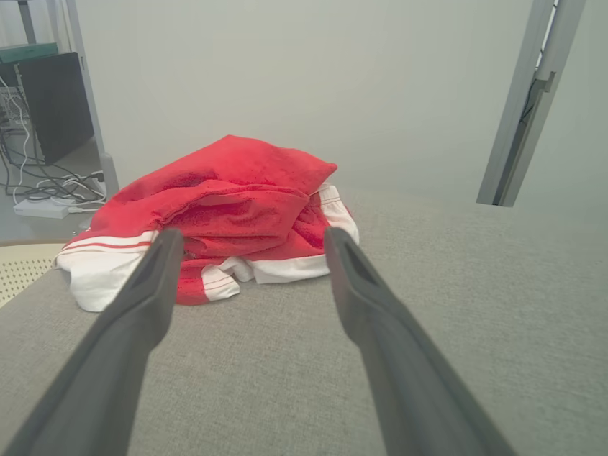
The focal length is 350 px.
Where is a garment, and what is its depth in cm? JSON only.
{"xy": [224, 205], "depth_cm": 27.0}
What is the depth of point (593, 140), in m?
0.610
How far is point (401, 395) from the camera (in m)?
0.061
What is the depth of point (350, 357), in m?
0.234
